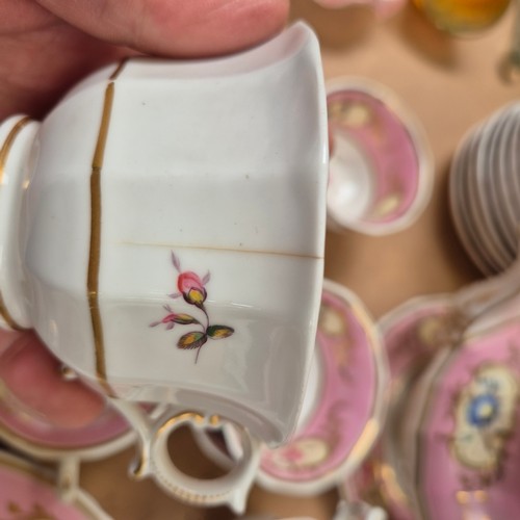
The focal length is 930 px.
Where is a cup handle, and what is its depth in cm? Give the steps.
Position in the image: (176, 477)
Edges: (110, 401), (248, 493)
Apparent size = √((248 − 110)² + (493 − 401)²) = 166 px
True size ≈ 3.4 cm
Depth = focal length × true size ÷ apparent size = 930 × 3.4 ÷ 166 = 19.0 cm
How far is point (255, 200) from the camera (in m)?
0.153
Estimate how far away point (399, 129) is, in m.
0.260
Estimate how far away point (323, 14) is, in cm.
26.4
